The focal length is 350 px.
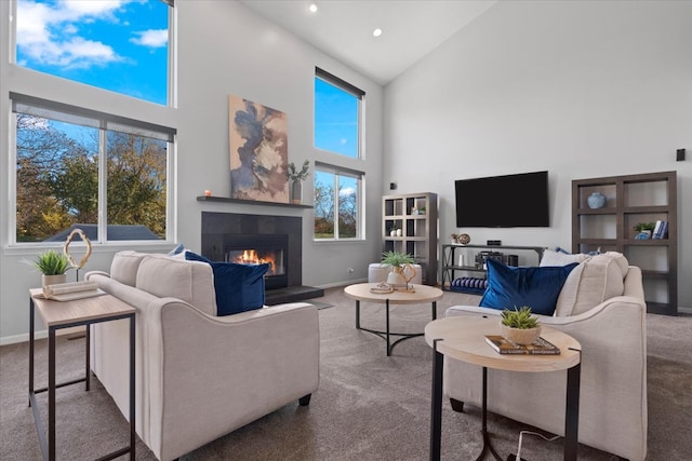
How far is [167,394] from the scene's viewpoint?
55.6 inches

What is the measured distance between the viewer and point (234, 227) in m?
4.84

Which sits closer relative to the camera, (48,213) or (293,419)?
(293,419)

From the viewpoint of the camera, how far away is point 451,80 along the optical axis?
6.53 m

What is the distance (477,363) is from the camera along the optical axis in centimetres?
122

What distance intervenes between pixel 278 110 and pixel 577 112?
443cm

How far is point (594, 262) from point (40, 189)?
4482 millimetres

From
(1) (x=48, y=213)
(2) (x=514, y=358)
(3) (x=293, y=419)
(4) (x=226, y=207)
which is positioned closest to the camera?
(2) (x=514, y=358)

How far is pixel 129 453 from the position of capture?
1607mm

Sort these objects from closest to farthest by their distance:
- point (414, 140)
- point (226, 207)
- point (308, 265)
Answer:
point (226, 207) → point (308, 265) → point (414, 140)

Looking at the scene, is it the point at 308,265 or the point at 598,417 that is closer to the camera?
the point at 598,417

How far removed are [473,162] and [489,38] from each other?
2106 mm

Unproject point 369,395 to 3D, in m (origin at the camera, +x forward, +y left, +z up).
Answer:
(2.20, -0.14, -1.02)

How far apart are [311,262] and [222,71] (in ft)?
10.3

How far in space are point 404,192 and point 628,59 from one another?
384 centimetres

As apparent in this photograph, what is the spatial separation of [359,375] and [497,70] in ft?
18.6

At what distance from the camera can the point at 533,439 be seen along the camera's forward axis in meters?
1.72

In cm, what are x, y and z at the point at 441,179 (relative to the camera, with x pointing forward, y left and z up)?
(662, -179, 95)

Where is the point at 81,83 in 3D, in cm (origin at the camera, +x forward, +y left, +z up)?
(356, 265, 147)

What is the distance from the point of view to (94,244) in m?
3.66

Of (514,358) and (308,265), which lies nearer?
(514,358)

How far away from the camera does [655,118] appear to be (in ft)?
15.2

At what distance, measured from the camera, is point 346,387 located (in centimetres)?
231
